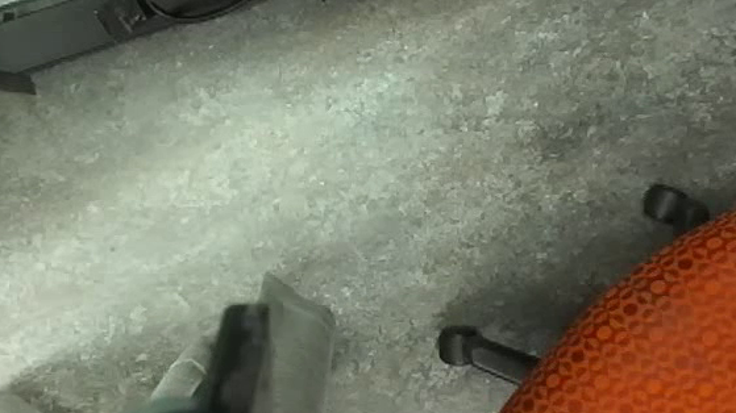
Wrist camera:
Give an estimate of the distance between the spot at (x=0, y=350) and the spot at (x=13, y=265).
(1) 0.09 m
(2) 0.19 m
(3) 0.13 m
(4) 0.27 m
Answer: (3) 0.13 m
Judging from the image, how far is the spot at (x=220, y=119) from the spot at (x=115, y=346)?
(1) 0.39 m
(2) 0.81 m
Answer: (1) 0.39 m
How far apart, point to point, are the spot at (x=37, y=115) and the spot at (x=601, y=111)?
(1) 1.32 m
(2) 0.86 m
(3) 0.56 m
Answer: (2) 0.86 m
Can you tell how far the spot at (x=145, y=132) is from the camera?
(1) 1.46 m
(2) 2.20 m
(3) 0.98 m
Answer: (1) 1.46 m
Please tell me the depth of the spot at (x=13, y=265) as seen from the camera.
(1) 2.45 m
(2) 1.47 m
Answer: (2) 1.47 m
